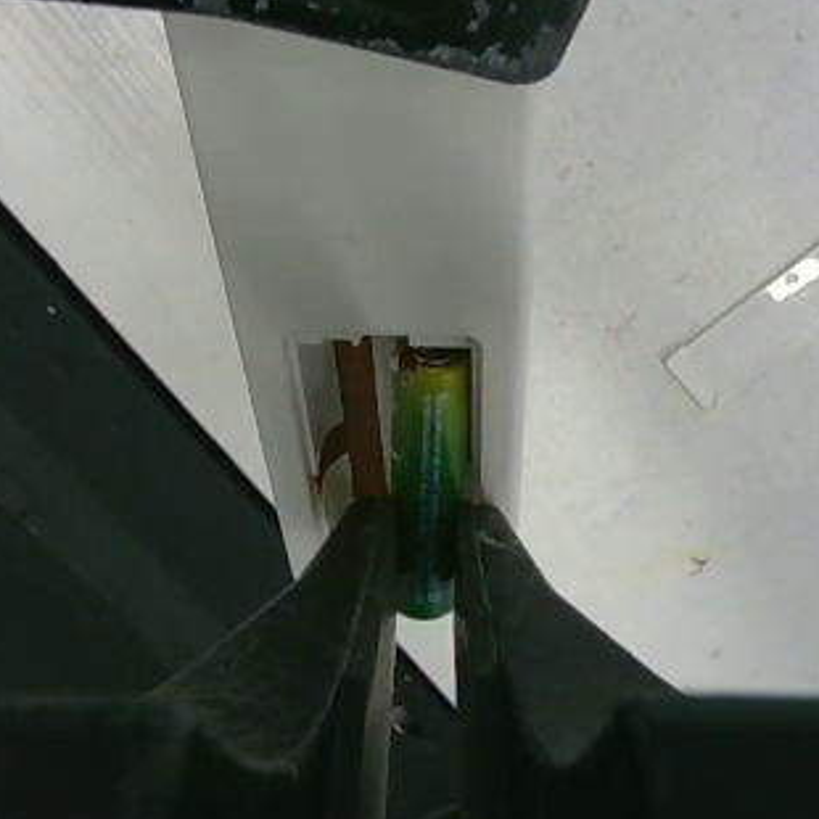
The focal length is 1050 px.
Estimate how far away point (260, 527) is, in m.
0.345
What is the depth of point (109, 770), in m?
0.033
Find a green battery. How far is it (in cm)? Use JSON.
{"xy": [434, 376], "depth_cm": 13.0}
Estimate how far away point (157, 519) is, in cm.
33.7
